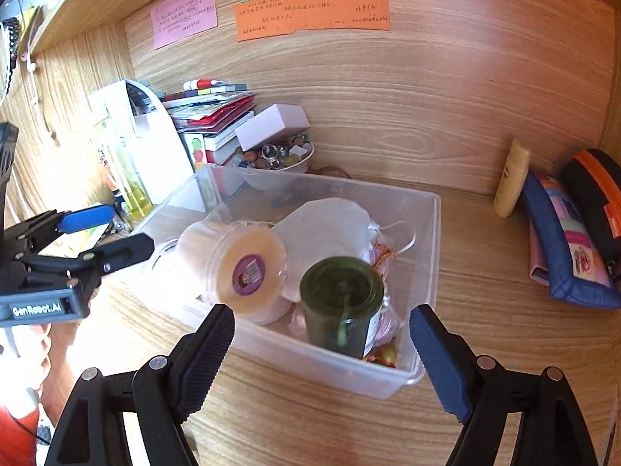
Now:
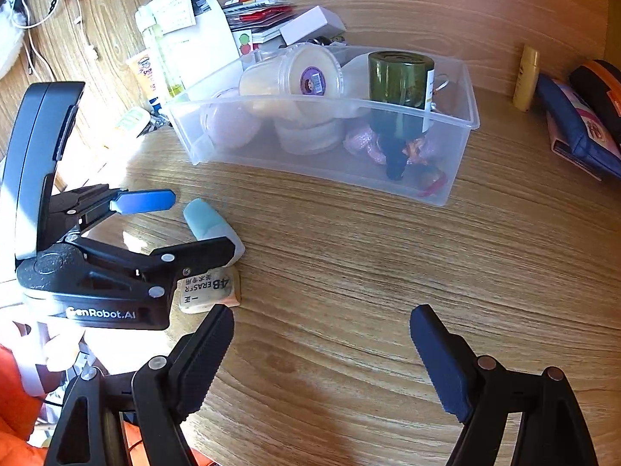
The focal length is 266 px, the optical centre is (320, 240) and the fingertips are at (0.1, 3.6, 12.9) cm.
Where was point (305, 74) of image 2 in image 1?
[238, 267]
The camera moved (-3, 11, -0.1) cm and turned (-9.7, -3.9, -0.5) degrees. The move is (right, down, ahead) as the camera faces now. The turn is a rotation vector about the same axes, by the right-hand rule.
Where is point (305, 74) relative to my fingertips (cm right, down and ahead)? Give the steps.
In image 1: (238, 267)
Lens distortion: too large to triangulate
Depth ≈ 16.5 cm
Right of the camera ≈ -1.1 cm
Down from the camera ≈ -12.0 cm
From the fingertips = (right, down, depth) - fingertips = (-1.1, -12.0, 16.5) - (0.1, 3.6, 12.9) = (-1.2, -15.6, 3.6) cm
Is that point where the fingertips would close? no
